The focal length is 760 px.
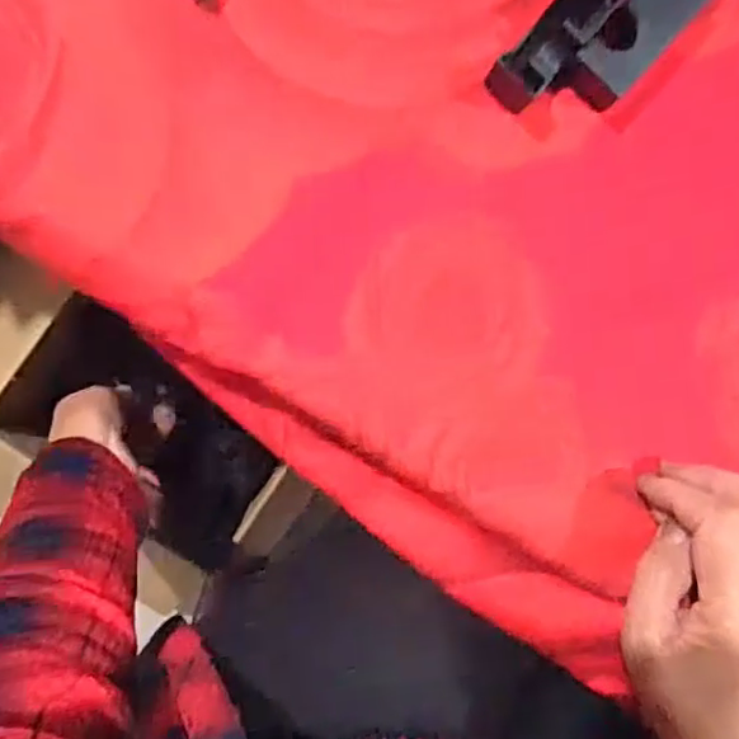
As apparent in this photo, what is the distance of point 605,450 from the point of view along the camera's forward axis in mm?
361

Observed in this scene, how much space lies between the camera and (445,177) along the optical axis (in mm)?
361

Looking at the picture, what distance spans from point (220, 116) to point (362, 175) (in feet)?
0.24

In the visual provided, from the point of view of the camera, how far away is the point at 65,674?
33.8 cm

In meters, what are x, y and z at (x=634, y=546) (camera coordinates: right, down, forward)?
(0.130, 0.086, 0.362)

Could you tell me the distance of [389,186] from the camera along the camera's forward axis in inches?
14.21

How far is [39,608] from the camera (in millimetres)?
372

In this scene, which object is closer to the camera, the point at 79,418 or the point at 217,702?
the point at 217,702

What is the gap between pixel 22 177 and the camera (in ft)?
1.16

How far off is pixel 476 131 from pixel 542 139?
0.03 m

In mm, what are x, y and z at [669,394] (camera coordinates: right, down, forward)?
(149, 12, 364)

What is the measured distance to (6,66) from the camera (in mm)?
354

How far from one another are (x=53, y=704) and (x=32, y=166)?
0.762ft

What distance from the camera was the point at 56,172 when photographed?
35.6cm

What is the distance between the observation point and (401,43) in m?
0.36

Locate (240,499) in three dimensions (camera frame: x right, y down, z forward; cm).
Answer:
(-11.3, 11.6, 69.1)

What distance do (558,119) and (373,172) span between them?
9.5 centimetres

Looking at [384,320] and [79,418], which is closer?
[384,320]

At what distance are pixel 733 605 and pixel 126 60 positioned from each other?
0.36 meters

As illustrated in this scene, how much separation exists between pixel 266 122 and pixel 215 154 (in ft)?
0.09
